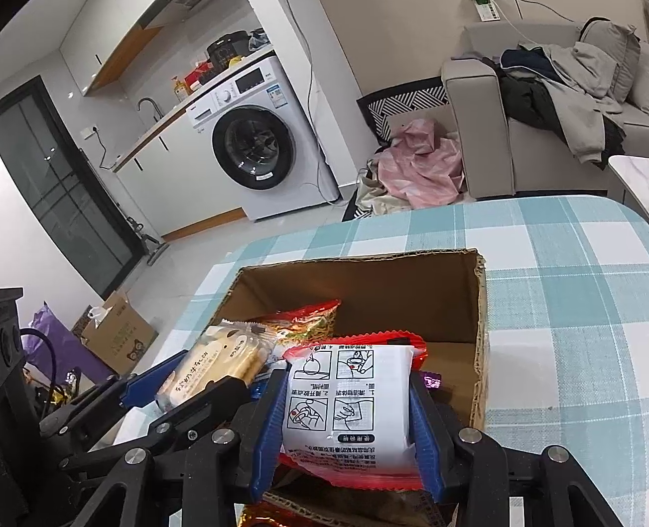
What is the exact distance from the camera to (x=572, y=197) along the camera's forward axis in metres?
0.333

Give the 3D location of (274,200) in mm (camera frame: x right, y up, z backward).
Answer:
(-340, 428, -2027)

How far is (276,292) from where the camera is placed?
27.6 cm

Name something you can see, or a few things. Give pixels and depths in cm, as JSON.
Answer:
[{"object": "red packet", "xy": [348, 401], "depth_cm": 9.8}, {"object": "orange-red bag", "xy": [301, 322], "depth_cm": 25.0}]

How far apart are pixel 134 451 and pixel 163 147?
8.533 feet

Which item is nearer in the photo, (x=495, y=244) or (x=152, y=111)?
(x=495, y=244)

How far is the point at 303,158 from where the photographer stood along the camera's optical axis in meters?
1.727

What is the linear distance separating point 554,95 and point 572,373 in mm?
1321

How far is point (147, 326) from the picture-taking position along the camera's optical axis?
151.0 centimetres

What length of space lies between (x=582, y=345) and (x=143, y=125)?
3.868m

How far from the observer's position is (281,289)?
0.272m

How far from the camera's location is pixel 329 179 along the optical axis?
1820mm

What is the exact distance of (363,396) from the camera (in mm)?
98

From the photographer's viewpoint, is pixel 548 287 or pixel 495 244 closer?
pixel 548 287

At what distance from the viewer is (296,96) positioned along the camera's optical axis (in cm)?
153.2

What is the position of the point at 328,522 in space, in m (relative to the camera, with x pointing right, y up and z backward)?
(0.000, -0.108, -0.095)

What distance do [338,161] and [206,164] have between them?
1037 millimetres

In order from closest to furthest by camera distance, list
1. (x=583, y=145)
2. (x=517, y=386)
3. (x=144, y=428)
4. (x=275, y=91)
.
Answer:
(x=517, y=386), (x=144, y=428), (x=583, y=145), (x=275, y=91)
